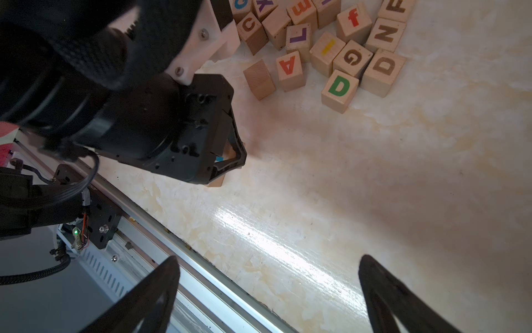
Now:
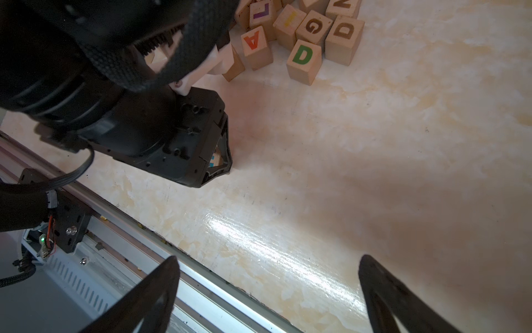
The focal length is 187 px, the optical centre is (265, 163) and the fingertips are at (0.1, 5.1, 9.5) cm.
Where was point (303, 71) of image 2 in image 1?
[338, 102]
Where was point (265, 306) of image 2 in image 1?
[286, 323]
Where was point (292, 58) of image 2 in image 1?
[328, 88]
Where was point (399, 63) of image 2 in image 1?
[437, 100]
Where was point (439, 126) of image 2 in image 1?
[475, 171]
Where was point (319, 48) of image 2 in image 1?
[357, 81]
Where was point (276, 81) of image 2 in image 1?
[308, 105]
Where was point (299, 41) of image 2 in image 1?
[337, 71]
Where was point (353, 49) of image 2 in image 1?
[391, 84]
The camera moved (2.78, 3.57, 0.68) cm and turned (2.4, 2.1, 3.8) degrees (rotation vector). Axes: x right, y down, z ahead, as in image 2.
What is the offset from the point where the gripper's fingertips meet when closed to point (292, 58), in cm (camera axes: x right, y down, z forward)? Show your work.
In image 1: (328, 88)
Lens distortion: small
Corrected for the turn = (328, 88) rotated by (-2.4, -2.1, -3.8) degrees = (315, 94)
Shift in y = 94 - 58 = 36 px
Pixels from centre = 94 - 163 = -69 px
Depth = (focal length * move down - pixels from centre * move ahead) / shift = (187 * 3.57 - (-69) * 0.68) / 36 = (667.59 - (-46.92)) / 36 = 714.51 / 36 = 19.8 cm
Right of the camera: about 2.9 cm
Down from the camera: about -10.3 cm
Offset = (right, down, depth) - fingertips = (2.9, -10.3, 19.8) - (0.1, 5.1, 9.5) = (2.8, -15.4, 10.3) cm
Would closing now pinch that exact spot? no
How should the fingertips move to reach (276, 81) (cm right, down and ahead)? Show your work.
In image 1: (308, 105)
Lens distortion: small
Corrected for the turn = (308, 105) rotated by (-2.4, -2.1, -3.8) degrees = (297, 111)
Shift in y = 111 - 81 = 30 px
Pixels from centre = 111 - 163 = -52 px
Depth = (focal length * move down - pixels from centre * move ahead) / shift = (187 * 3.57 - (-52) * 0.68) / 30 = (667.59 - (-35.36)) / 30 = 702.95 / 30 = 23.4 cm
Right of the camera: about 1.4 cm
Down from the camera: about -9.5 cm
Offset = (right, down, depth) - fingertips = (1.4, -9.5, 23.4) - (0.1, 5.1, 9.5) = (1.3, -14.6, 13.9) cm
Would closing now pinch that exact spot? no
